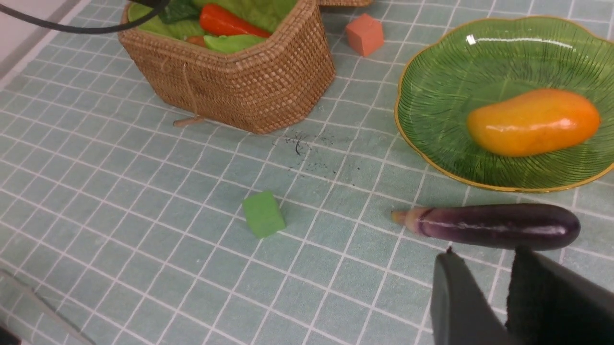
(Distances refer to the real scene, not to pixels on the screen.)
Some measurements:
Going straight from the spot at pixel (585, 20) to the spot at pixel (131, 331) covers 65.4 cm.
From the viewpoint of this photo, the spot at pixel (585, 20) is 55.2 cm away.
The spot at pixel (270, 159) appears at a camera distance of 54.9 cm.
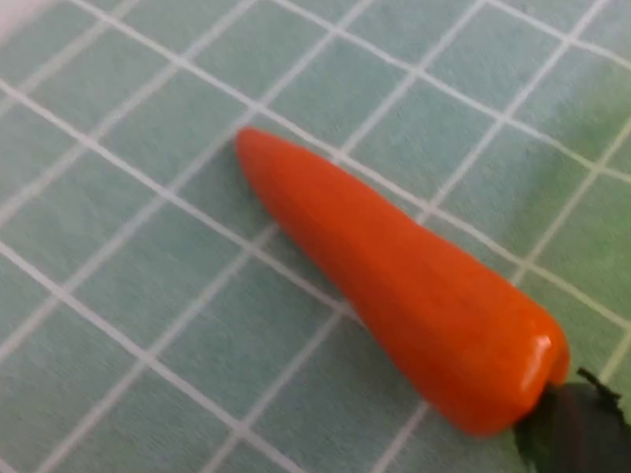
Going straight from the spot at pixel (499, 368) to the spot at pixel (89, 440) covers 12.2 cm.
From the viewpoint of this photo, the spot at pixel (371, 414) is 20.3 cm away.
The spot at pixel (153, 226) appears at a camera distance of 24.7 cm.
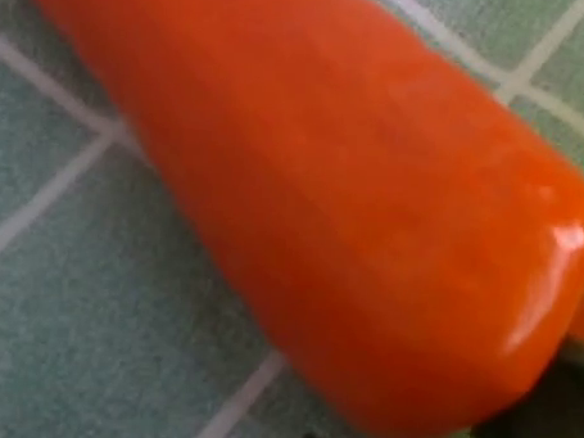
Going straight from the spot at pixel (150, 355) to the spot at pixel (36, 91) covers 4.6 cm.
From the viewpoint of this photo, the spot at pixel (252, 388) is 15.9 cm away.
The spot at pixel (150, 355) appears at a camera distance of 16.0 cm.
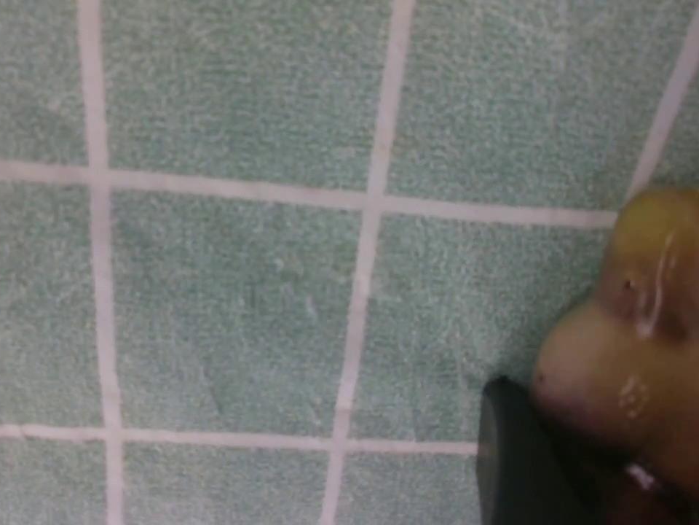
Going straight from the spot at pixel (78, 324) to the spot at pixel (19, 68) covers 4.0 cm.
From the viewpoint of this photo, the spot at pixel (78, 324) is 10.6 cm away.
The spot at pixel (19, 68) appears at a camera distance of 8.8 cm.
